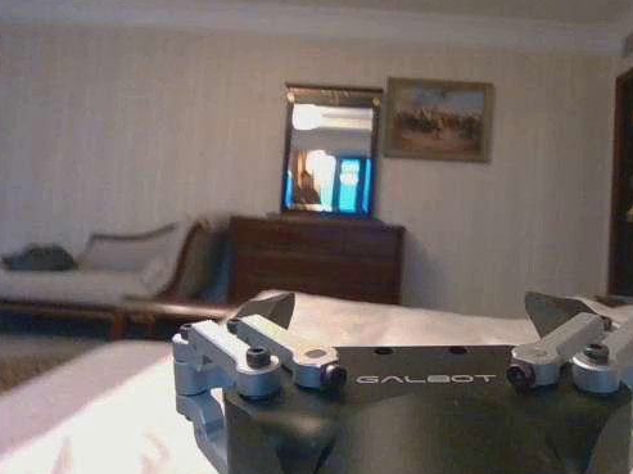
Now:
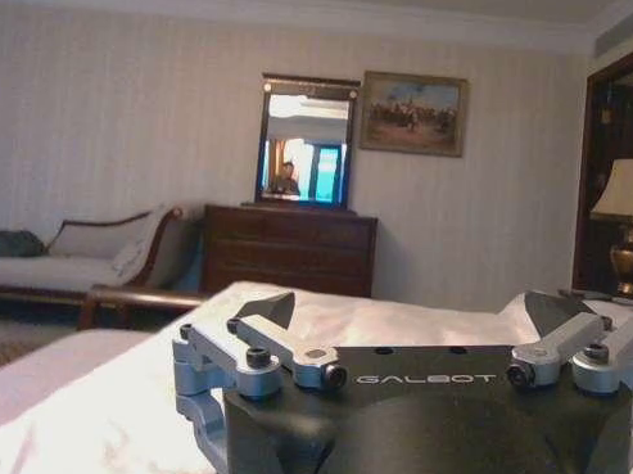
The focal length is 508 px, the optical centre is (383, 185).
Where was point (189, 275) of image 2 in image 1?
[217, 286]
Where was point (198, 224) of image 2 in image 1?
[224, 235]
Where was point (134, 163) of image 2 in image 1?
[160, 176]
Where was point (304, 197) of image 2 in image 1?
[328, 207]
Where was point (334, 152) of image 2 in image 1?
[356, 163]
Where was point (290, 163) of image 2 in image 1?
[309, 175]
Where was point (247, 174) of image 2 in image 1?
[272, 184]
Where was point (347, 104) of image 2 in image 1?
[370, 112]
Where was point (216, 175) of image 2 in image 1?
[241, 186]
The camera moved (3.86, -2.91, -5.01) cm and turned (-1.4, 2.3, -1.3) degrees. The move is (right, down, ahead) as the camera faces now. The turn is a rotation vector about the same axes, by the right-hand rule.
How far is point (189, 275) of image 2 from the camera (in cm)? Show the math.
Match in image 1: (217, 286)
Lens distortion: small
With the camera's turn undone = (217, 286) rotated by (1.4, -2.3, 1.3) degrees = (193, 270)
Parallax in y = 270 - 275 = -5 px, too small to triangulate
Depth by eye: about 358.2 cm
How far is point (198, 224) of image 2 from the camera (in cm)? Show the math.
Match in image 1: (224, 235)
Lens distortion: small
With the camera's turn undone = (224, 235) rotated by (1.4, -2.3, 1.3) degrees = (201, 219)
Parallax in y = 219 - 224 = -5 px, too small to triangulate
Depth by eye: about 341.1 cm
